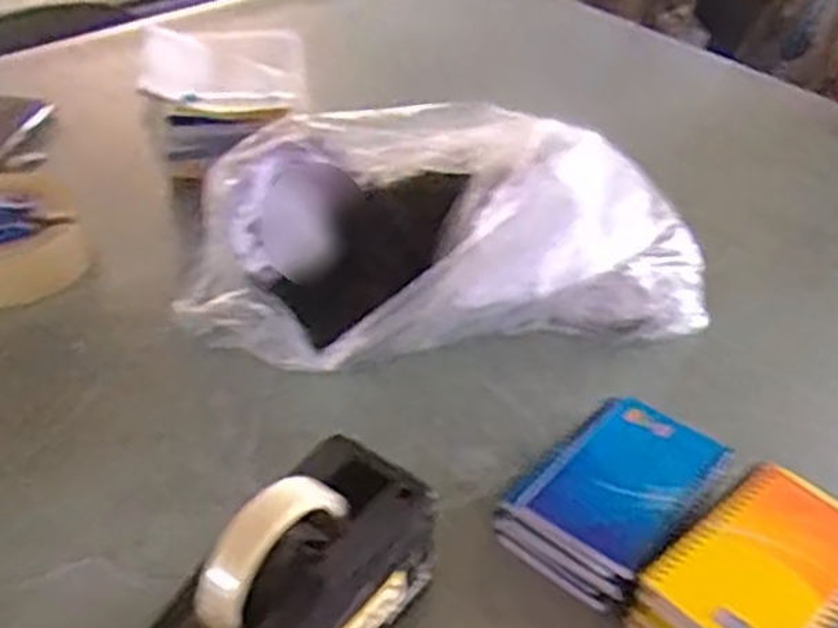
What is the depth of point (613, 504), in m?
0.575
